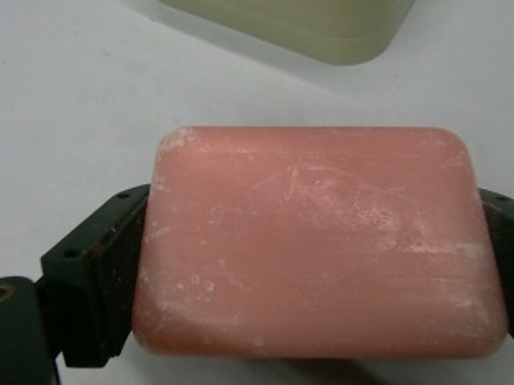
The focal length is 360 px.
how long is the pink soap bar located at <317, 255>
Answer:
7.1 cm
